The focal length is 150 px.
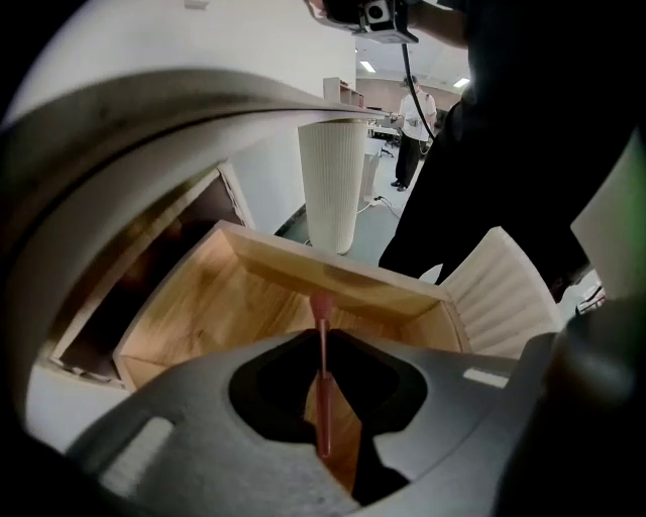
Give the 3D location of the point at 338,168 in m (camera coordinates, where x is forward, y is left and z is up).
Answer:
(0.531, -0.062, 0.342)

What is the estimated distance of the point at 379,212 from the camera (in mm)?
1125

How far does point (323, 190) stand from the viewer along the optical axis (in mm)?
599

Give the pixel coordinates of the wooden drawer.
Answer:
[193,314]

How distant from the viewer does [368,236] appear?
3.181 ft

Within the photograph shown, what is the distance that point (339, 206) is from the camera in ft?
2.148

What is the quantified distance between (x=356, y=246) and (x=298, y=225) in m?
0.414

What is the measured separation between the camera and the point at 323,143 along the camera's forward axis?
1.520 feet

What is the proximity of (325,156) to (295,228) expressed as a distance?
56.2 cm

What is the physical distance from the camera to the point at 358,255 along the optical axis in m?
0.874

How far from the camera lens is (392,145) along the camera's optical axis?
2.909 m

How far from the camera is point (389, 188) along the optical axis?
70.24 inches

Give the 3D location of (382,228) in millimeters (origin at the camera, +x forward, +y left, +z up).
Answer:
(1013, -416, 202)
